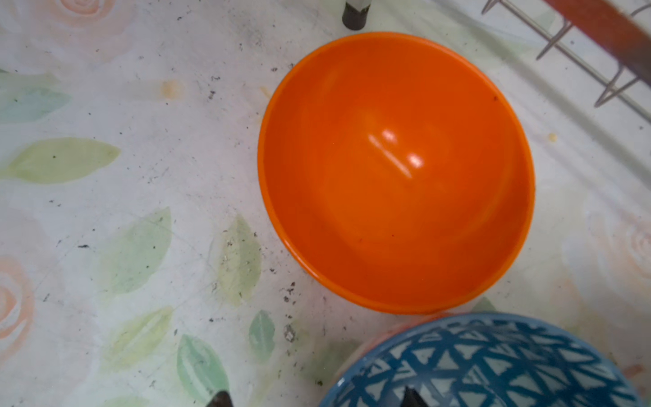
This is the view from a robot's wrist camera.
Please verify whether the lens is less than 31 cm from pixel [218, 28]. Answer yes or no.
Yes.
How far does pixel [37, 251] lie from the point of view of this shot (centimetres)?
14.6 cm.
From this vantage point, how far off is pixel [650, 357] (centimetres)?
17.1 cm.
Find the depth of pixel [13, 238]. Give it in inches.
5.8 in.
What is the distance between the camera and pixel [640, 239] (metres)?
0.194 m.
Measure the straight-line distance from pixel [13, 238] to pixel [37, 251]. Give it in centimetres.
1.4 cm.
